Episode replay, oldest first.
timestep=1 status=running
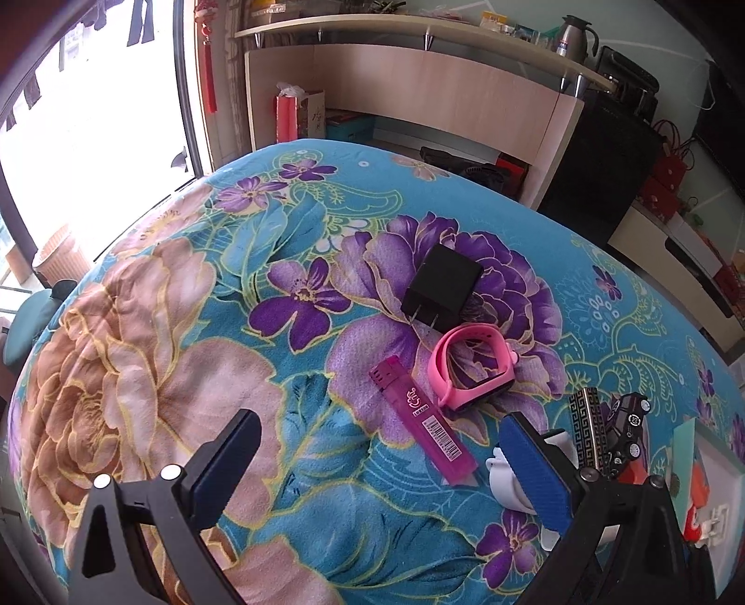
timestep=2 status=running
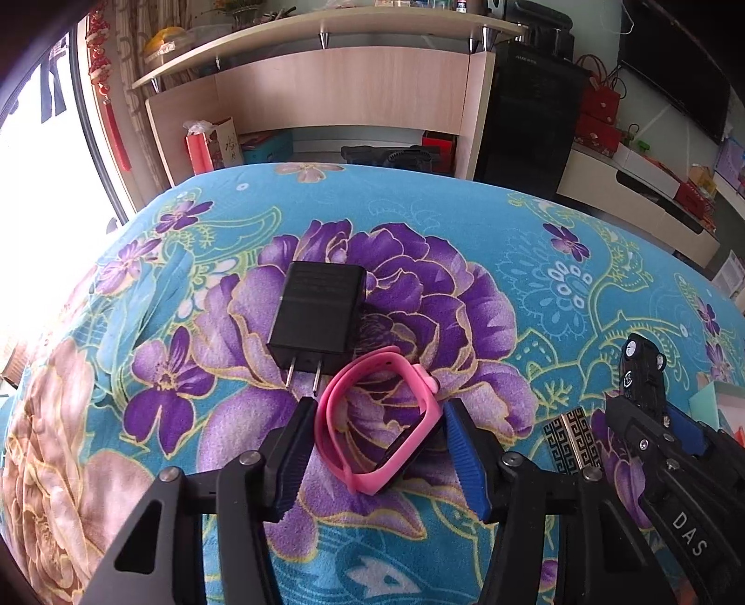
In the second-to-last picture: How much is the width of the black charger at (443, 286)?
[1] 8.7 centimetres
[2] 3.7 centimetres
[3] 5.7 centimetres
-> 2
